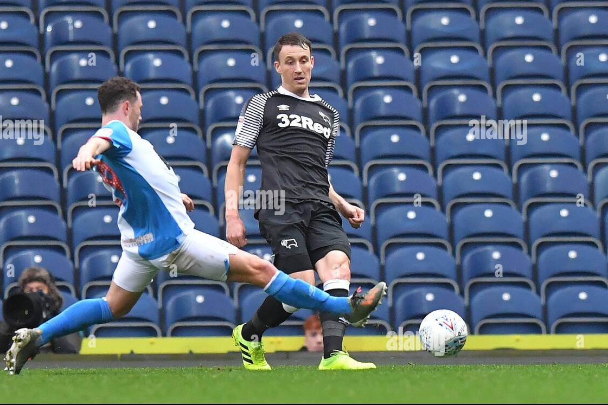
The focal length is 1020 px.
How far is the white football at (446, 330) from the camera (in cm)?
641.0
